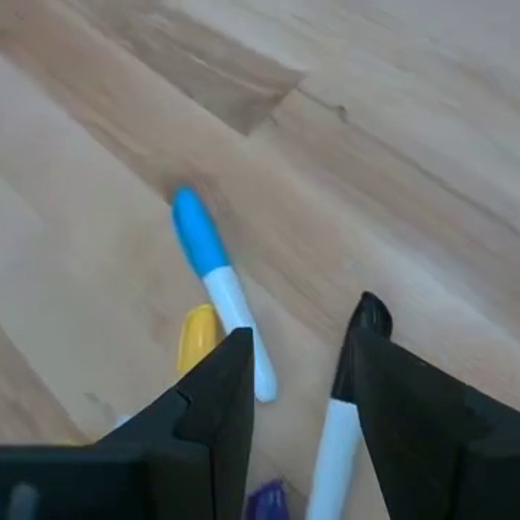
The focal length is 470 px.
How much jaw opening does the blue cap near [195, 230] require?
=> 1.5 cm
